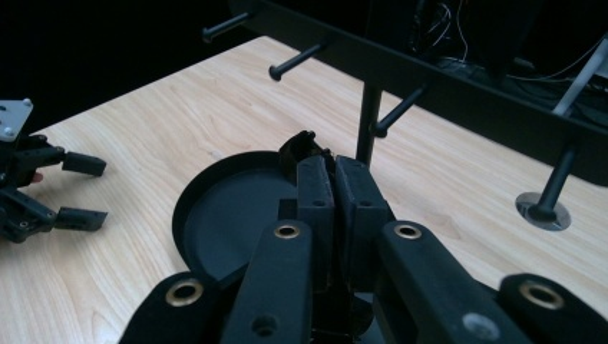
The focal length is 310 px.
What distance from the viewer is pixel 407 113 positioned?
0.44 metres

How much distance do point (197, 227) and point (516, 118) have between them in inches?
11.24

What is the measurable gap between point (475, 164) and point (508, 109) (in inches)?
10.25

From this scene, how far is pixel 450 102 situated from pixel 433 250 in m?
0.11

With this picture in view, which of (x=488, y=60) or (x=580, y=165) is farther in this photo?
(x=488, y=60)

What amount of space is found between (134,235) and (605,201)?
490 mm

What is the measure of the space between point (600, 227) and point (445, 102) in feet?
0.92

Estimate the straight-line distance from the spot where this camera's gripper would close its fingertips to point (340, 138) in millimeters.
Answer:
302

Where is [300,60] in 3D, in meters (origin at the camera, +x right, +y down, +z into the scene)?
(-0.002, -0.062, 0.175)

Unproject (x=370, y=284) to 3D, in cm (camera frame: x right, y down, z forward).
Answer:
(1.8, 3.0, 8.2)

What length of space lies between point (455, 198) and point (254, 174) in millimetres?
224

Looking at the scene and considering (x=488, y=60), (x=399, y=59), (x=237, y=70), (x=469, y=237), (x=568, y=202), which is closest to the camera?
(x=399, y=59)

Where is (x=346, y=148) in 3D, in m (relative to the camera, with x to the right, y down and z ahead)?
(0.054, -0.030, 0.395)

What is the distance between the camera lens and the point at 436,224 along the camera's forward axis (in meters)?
0.31

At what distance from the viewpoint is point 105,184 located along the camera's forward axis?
368 millimetres

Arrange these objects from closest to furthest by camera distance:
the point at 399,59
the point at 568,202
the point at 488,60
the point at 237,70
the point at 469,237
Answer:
the point at 399,59, the point at 469,237, the point at 568,202, the point at 237,70, the point at 488,60

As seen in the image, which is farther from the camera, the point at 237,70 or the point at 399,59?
the point at 237,70

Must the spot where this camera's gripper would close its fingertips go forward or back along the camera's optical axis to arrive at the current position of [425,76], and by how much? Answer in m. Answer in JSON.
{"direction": "forward", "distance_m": 0.039}

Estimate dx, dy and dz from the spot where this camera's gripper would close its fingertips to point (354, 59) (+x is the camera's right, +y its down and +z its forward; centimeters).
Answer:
(2.0, -7.0, 6.2)

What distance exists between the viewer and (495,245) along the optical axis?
0.963 ft

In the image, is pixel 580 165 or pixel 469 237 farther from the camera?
pixel 469 237

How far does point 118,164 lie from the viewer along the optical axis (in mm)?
391

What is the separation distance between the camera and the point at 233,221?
0.32 m

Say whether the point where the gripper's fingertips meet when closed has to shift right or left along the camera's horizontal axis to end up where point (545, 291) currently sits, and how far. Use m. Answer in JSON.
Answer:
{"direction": "right", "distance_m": 0.036}

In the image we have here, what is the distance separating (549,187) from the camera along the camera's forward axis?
4.49 inches

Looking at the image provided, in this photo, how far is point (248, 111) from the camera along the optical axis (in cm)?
45.5

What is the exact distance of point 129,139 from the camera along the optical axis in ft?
1.39
